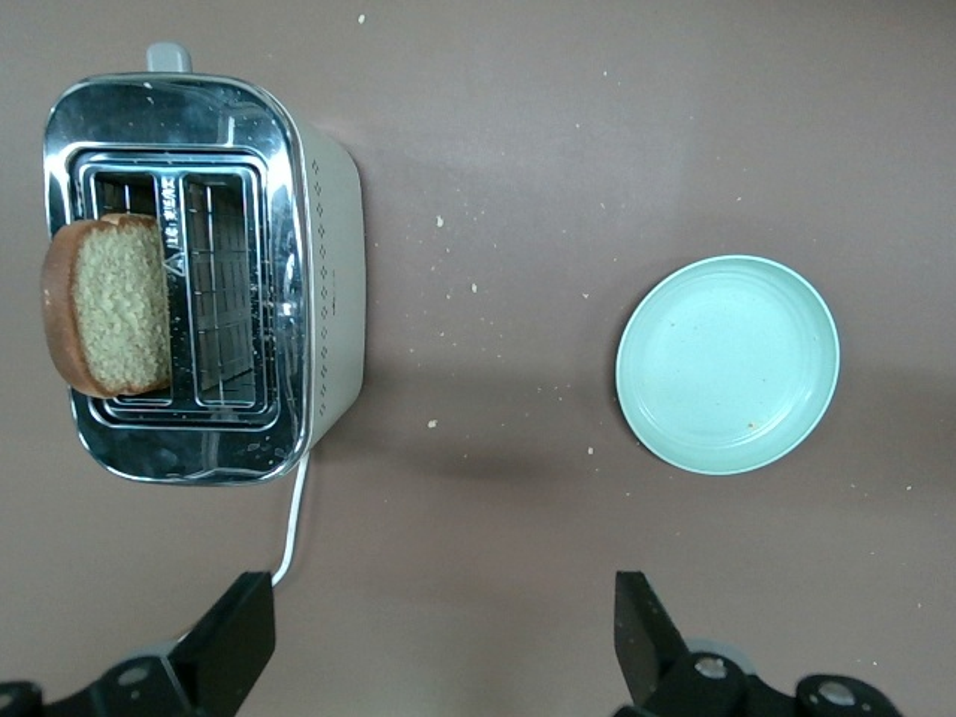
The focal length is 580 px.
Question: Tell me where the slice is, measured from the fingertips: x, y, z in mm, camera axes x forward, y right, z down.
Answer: (153, -198, -111)

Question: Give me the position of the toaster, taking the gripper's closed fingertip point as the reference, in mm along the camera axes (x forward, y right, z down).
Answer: (166, -120, -160)

